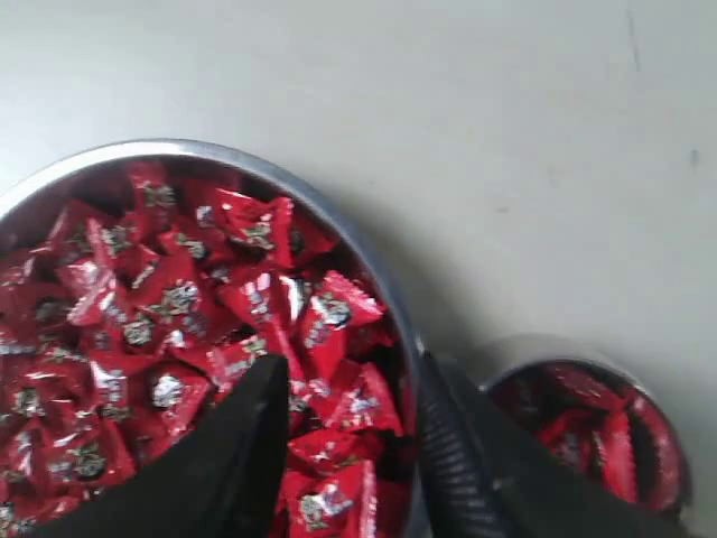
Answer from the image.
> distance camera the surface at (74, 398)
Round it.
About 10 inches.
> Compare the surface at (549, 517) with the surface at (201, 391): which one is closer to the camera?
The surface at (549, 517).
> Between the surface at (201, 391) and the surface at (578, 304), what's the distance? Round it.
About 7 inches.
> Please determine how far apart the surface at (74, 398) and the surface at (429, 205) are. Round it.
About 7 inches.
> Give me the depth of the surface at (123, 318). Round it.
About 10 inches.
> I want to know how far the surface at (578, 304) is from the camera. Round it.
About 9 inches.
